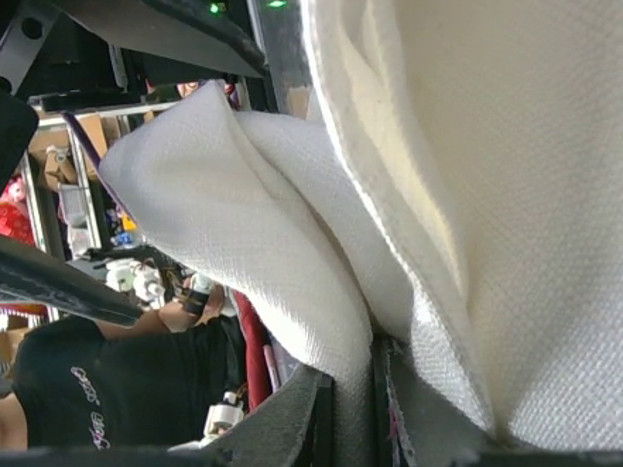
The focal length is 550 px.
whats closer to the camera the spot at pixel [291, 27] or the spot at pixel [181, 16] -> The spot at pixel [181, 16] is closest.
How far away does the spot at pixel [332, 284] sit from the point where this was shot, in inches? -> About 4.8 inches.
Along the viewing direction, how far away is the spot at pixel [380, 172], in inches? -> It's 4.2 inches away.
So how far away from us is the spot at pixel [184, 146] in this picture, in inches? -> 4.7 inches or so.
quick q: the spot at pixel [343, 350] under 9 inches from the cam? -> yes
In this image, is the spot at pixel [154, 198] over 2 inches away from the camera? -> yes
Determine the distance from the spot at pixel [181, 16] to the spot at pixel [380, 172]. (Unit: inches) -> ~2.2 inches
